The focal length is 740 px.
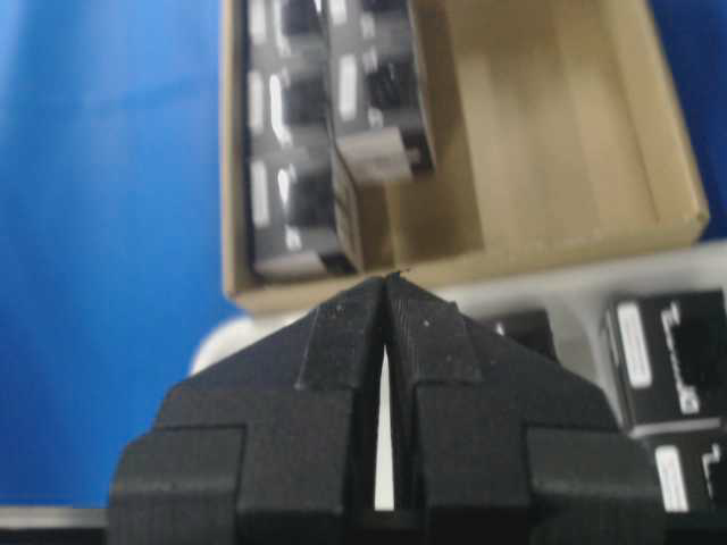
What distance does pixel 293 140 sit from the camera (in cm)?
38.5

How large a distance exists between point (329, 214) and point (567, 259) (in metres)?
0.116

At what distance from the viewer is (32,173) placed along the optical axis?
18.57 inches

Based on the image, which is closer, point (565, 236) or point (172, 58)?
point (565, 236)

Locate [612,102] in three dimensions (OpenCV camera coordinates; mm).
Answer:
(141, -100, 411)

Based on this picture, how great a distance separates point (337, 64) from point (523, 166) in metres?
0.116

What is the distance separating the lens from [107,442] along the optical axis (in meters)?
0.403

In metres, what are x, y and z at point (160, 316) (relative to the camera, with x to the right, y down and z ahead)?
(-0.113, 0.019, 0.421)

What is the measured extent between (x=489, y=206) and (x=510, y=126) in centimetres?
5.0

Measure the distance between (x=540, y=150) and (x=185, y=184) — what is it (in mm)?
209

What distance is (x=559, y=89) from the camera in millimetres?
420

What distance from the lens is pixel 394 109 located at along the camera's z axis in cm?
37.9

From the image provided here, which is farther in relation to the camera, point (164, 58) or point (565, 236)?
point (164, 58)

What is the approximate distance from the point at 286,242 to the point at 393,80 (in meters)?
0.103

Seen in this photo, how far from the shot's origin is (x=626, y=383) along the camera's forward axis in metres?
0.309

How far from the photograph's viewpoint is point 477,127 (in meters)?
0.422

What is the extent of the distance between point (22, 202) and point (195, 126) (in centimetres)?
12.1

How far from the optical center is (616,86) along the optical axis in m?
0.413

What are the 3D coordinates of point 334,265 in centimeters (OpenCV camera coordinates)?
(-1.2, -0.9, 37.4)

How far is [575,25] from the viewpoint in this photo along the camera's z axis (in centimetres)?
43.1
